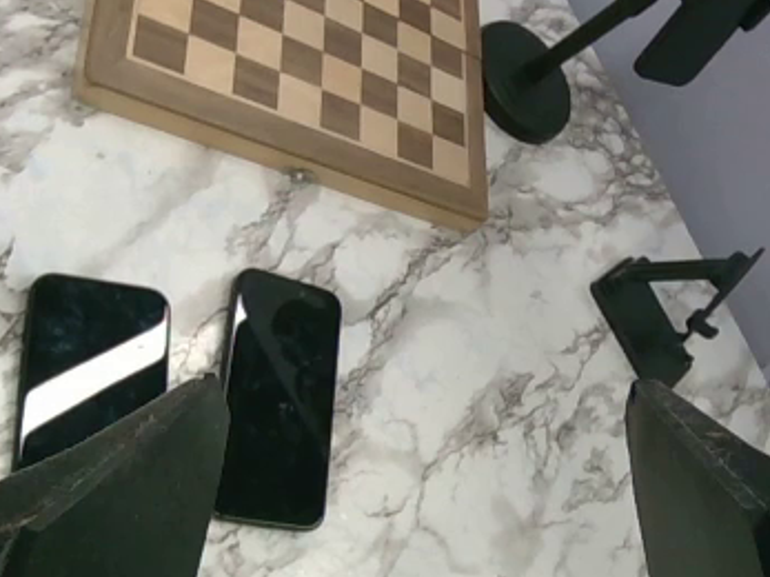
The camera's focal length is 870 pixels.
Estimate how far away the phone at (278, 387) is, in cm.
50.7
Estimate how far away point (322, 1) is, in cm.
60.0
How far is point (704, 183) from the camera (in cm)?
87.6
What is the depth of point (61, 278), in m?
0.439
